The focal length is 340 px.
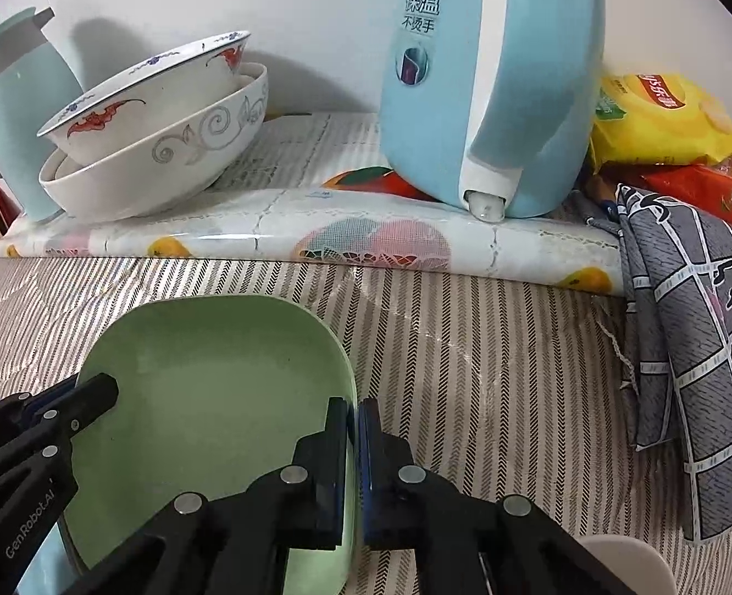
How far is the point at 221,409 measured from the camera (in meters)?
0.140

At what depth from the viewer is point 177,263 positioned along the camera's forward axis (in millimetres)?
193

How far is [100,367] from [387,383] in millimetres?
146

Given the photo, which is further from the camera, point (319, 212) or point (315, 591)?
point (319, 212)

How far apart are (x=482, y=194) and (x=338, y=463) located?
154 mm

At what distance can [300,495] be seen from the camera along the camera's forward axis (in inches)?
2.74

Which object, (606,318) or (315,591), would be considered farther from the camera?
(606,318)

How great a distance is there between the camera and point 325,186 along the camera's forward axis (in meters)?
0.222

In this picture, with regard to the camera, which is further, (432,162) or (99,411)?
(432,162)

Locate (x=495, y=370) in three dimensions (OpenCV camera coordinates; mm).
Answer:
(63, 35, 154)

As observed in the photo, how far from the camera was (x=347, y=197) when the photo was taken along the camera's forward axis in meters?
0.192

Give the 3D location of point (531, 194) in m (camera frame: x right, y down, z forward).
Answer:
(0.096, -0.061, 0.173)

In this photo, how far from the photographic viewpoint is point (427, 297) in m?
0.176

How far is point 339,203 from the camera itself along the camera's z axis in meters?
0.182

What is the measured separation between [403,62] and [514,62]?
0.097 meters

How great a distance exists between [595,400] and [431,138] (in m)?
0.167

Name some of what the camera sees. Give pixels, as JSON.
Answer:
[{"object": "white dish", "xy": [626, 568]}, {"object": "grey checked cloth", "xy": [702, 364]}]

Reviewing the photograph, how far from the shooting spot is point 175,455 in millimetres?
130
